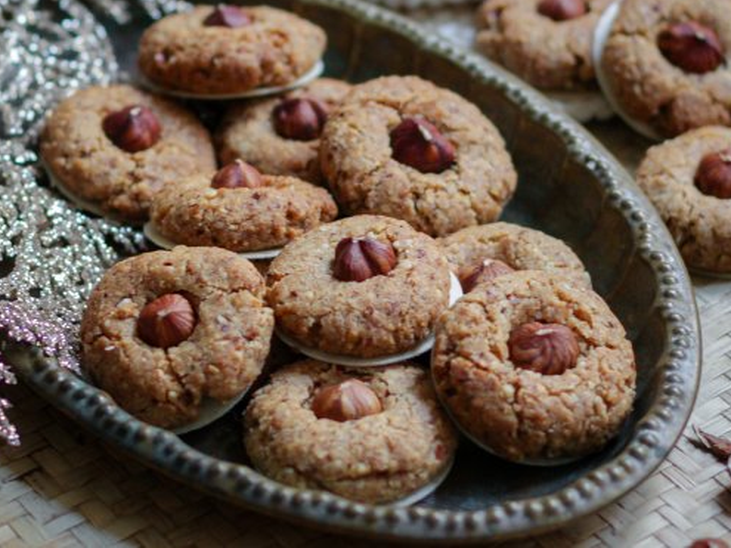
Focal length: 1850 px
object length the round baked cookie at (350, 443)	0.05 metres.
